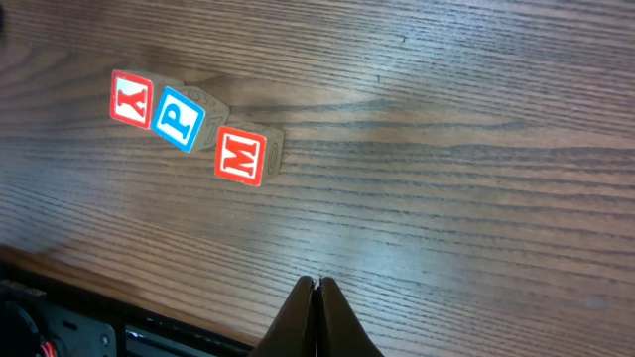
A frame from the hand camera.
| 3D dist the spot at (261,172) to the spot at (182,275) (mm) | 135 |
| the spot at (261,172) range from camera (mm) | 184 |
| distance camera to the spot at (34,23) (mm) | 234 |
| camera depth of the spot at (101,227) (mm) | 269 |
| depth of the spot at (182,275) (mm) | 259 |
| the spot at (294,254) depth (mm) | 227 |
